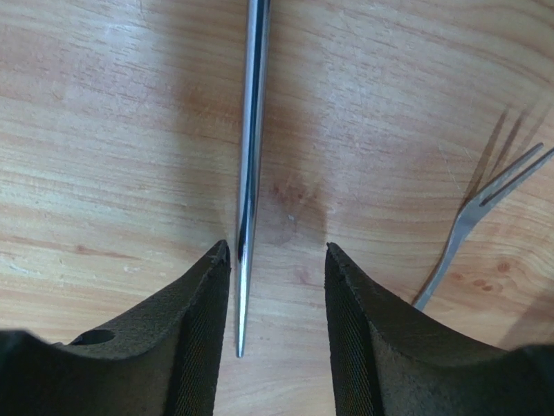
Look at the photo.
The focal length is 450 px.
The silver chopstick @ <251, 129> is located 4.3 cm from the end effector's fingertips.
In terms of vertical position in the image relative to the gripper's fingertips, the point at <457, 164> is further up.
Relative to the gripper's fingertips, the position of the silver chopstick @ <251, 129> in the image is higher.
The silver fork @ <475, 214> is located 7.1 cm from the end effector's fingertips.
